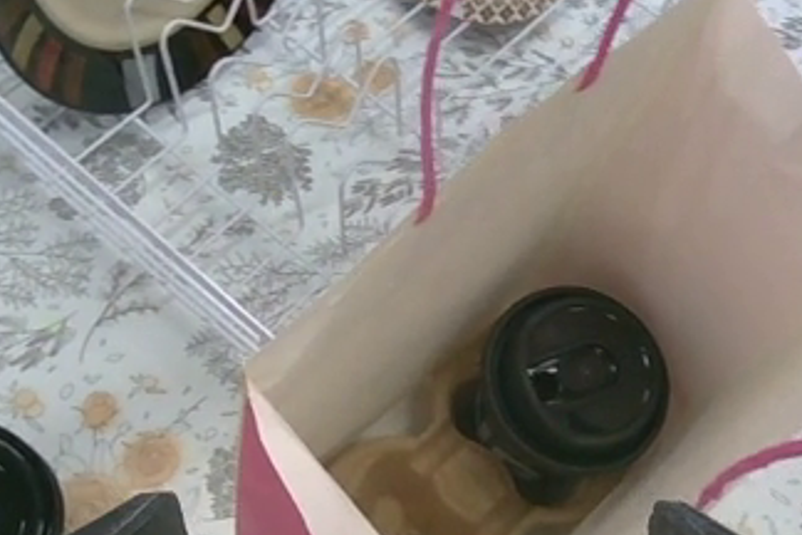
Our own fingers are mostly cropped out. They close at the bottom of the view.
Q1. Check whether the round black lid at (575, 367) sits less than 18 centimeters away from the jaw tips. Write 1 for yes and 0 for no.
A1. 0

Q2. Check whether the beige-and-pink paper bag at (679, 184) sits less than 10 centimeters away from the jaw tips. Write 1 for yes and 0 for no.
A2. 0

